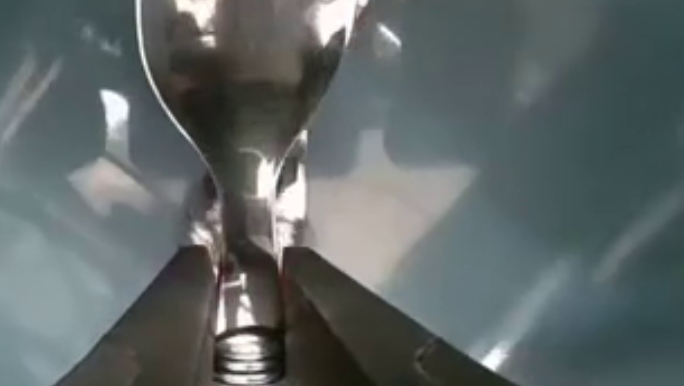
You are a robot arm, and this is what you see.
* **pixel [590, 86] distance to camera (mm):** 140
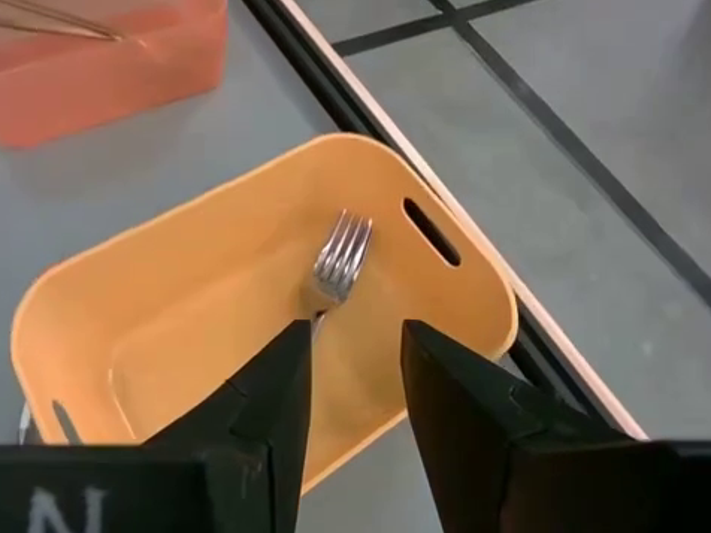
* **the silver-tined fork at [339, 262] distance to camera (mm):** 298
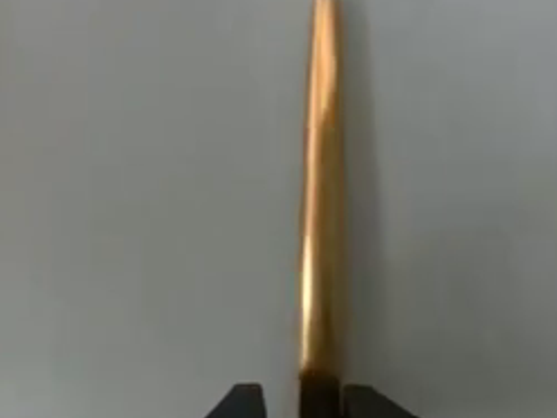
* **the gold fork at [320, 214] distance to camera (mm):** 107
